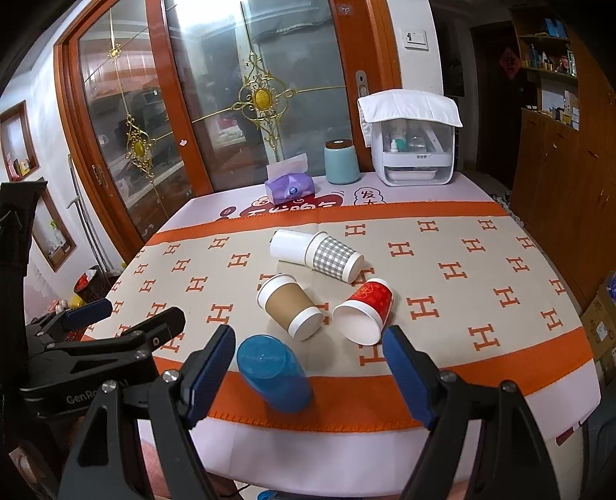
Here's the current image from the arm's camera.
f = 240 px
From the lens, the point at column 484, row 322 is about eleven inches away.
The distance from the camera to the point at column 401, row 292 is fourteen inches.
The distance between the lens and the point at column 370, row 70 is twenty-two inches.
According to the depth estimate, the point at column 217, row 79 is twenty-four inches from the camera.
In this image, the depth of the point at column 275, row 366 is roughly eight inches.
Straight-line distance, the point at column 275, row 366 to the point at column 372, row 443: six inches.
